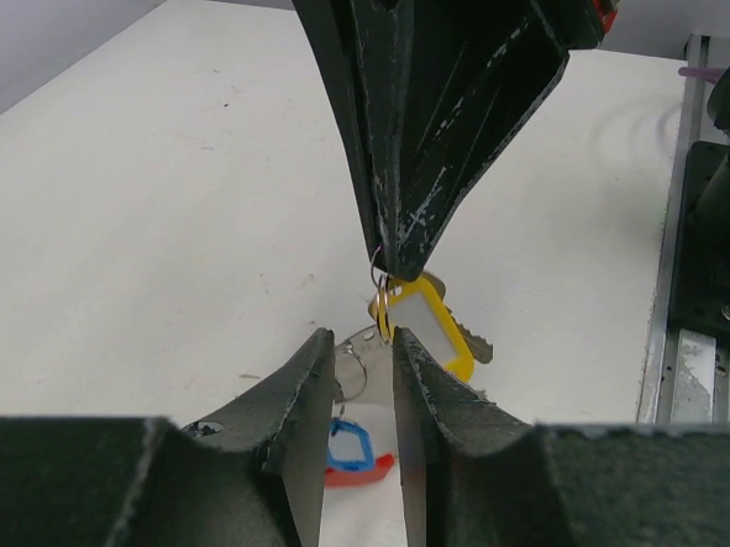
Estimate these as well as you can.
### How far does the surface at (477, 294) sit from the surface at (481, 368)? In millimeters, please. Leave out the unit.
59

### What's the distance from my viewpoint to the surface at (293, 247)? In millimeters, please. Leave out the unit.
393

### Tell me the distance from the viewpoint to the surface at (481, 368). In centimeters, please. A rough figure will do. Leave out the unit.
31

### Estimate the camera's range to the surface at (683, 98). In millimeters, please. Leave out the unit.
471

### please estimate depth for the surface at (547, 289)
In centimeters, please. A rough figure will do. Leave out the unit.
35

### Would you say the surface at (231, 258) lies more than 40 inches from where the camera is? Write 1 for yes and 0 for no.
0

